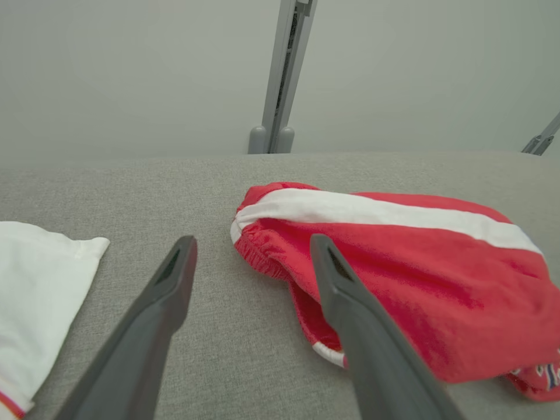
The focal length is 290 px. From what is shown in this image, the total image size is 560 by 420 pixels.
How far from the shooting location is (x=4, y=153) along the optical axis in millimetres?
541

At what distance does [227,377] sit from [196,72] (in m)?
0.559

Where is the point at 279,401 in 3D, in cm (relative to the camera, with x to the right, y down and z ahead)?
(0.0, 11.0, 16.8)

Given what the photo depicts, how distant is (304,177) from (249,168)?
0.066 meters

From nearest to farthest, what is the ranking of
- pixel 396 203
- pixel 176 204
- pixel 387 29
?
1. pixel 396 203
2. pixel 176 204
3. pixel 387 29

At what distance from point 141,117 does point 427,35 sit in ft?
2.167

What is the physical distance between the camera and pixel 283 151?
757 millimetres

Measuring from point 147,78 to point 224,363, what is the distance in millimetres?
551

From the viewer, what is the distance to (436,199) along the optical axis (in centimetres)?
21.7

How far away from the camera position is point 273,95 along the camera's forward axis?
25.80 inches

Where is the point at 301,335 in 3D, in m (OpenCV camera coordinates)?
(0.014, 0.084, 0.197)

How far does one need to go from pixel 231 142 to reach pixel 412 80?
1.560 feet

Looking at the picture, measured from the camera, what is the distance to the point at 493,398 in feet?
0.631

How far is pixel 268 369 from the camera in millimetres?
178

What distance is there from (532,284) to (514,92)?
948 millimetres

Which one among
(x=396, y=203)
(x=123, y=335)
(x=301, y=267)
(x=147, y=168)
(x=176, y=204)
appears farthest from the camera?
(x=147, y=168)

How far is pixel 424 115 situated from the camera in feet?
2.707

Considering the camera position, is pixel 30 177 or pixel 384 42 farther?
pixel 384 42

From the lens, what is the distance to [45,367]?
0.148 m

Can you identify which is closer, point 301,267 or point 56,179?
point 301,267

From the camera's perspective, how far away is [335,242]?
0.176 metres

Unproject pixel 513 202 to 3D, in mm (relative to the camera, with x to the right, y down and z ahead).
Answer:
(302, -9, 386)
